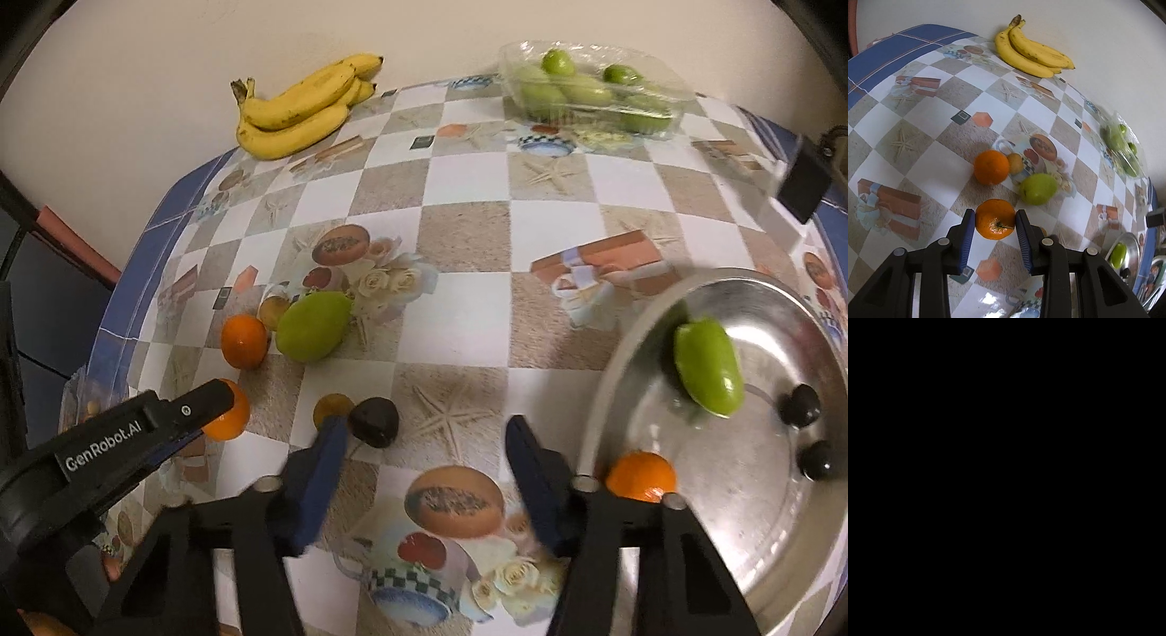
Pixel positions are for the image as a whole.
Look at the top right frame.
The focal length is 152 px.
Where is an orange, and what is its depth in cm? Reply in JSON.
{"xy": [995, 218], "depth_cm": 11.8}
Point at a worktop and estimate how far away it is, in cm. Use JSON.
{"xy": [922, 157], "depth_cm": 17.2}
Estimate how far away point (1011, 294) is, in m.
0.144
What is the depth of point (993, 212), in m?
0.120
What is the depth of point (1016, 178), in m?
0.198
